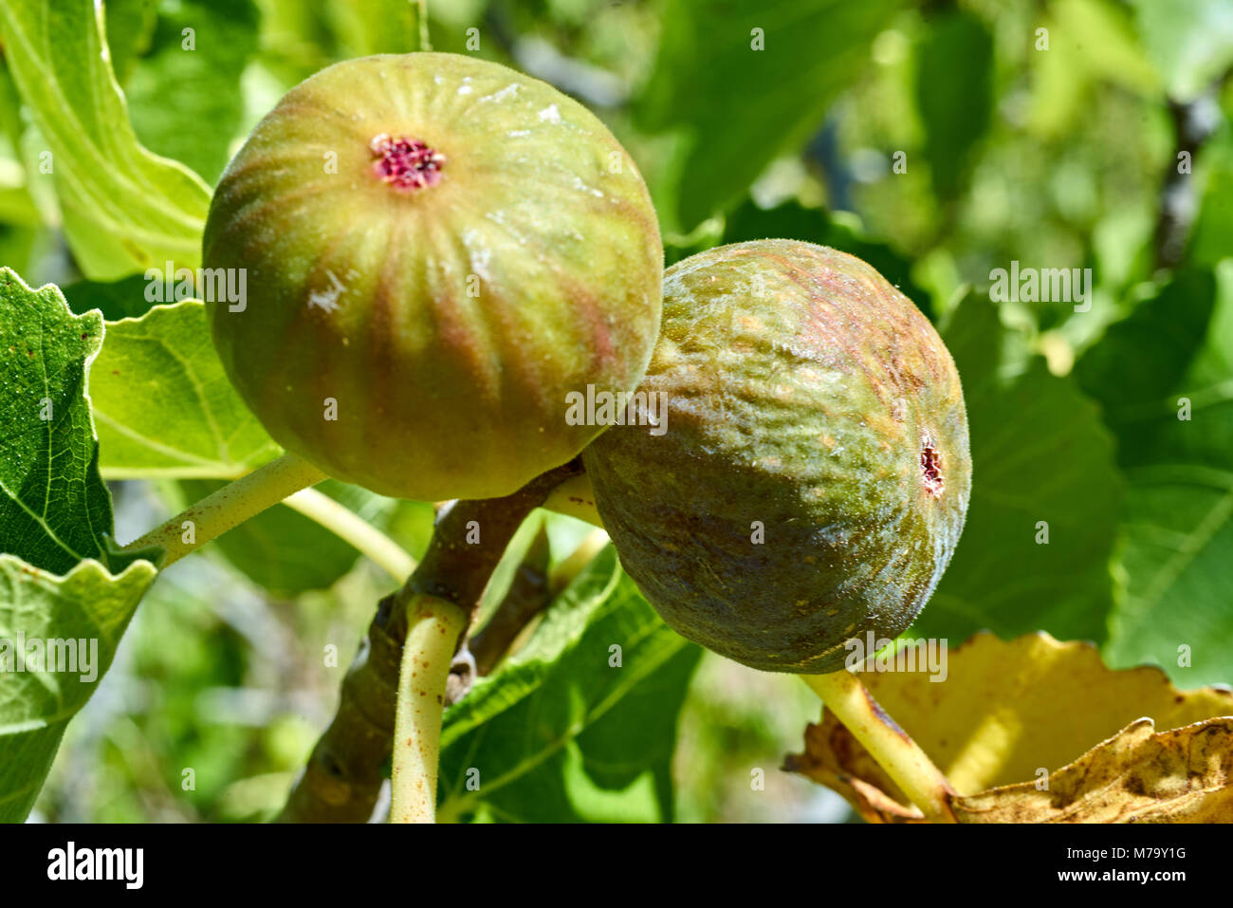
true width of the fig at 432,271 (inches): 1.8
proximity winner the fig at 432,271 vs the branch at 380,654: fig
